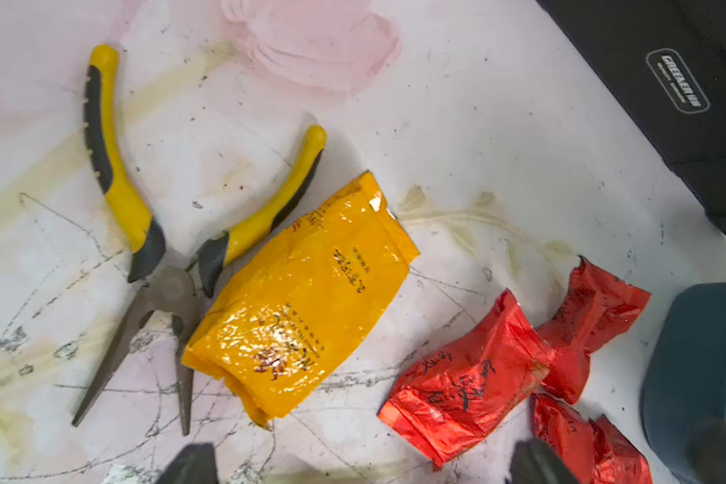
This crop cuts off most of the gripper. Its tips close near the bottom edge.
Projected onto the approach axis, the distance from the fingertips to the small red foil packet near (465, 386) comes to 12.9 cm.
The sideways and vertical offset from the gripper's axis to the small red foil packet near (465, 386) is 5.4 cm right and 11.9 cm down.
